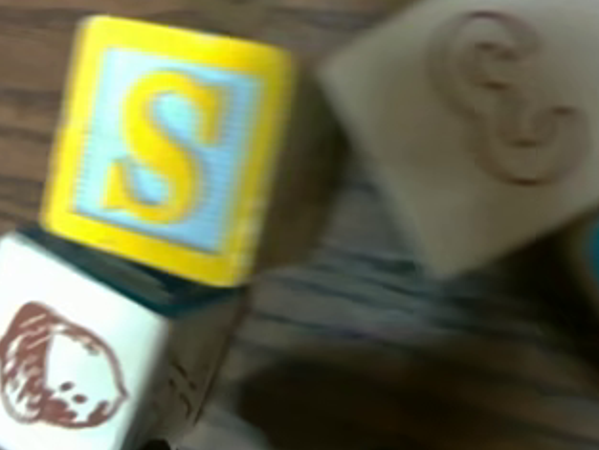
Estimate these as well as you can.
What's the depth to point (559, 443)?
9.6 centimeters
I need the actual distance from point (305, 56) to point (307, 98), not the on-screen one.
2.7 centimeters
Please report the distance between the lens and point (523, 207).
6.9 centimeters
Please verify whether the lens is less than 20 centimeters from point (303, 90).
yes
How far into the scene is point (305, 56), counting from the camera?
10.6 centimeters
